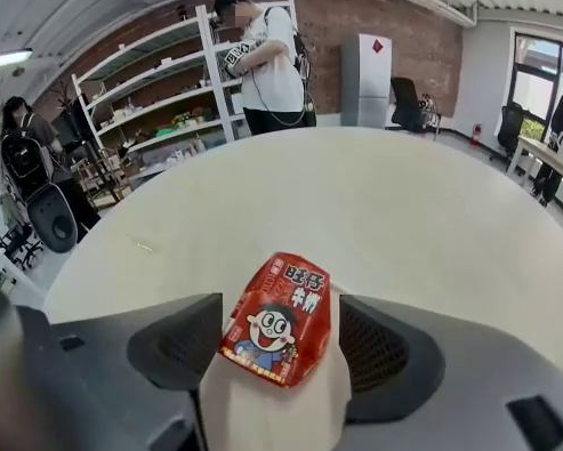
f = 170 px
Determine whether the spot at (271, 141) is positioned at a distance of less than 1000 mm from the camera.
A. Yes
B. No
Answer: A
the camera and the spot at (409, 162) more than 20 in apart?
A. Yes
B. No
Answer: B
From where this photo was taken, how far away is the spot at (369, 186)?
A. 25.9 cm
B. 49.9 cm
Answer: A
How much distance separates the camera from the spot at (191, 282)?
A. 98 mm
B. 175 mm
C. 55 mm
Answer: B
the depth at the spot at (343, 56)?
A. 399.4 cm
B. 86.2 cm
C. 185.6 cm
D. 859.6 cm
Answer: C
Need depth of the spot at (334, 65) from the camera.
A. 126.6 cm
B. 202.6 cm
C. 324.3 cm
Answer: B
